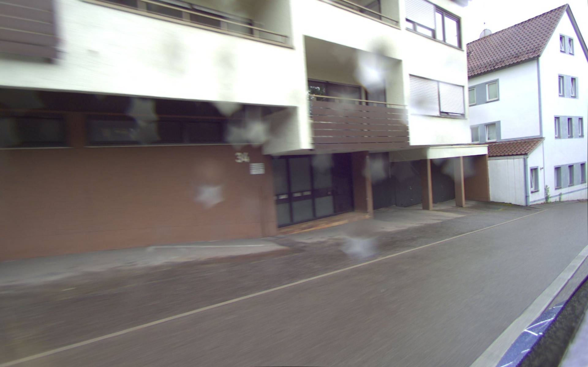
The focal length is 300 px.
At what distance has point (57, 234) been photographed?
576cm

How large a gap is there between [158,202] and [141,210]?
39 centimetres

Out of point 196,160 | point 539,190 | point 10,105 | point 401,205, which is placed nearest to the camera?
point 10,105

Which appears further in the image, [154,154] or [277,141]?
[277,141]

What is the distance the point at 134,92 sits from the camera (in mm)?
5020

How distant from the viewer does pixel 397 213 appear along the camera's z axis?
511 inches

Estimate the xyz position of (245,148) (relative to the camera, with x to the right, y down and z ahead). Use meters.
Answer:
(-1.20, -0.81, 8.22)

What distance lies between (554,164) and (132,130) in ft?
72.4

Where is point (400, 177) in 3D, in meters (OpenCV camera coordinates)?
(5.77, -0.11, 15.91)

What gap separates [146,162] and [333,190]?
6447 mm

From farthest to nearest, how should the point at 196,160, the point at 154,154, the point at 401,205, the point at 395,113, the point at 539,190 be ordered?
the point at 539,190 → the point at 401,205 → the point at 395,113 → the point at 196,160 → the point at 154,154

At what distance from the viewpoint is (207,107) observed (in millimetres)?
6852

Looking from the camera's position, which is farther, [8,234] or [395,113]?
[395,113]

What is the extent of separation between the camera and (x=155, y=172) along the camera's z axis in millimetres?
6823

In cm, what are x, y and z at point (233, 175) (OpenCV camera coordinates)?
(-147, -12, 797)

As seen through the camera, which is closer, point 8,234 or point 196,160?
point 8,234

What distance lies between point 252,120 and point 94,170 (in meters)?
3.96

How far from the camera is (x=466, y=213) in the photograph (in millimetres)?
12940

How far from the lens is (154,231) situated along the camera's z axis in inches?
267

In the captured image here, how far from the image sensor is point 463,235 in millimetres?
8059

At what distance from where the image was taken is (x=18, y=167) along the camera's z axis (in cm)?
545

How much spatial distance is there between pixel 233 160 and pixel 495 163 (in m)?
16.6

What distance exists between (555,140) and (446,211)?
1057 cm
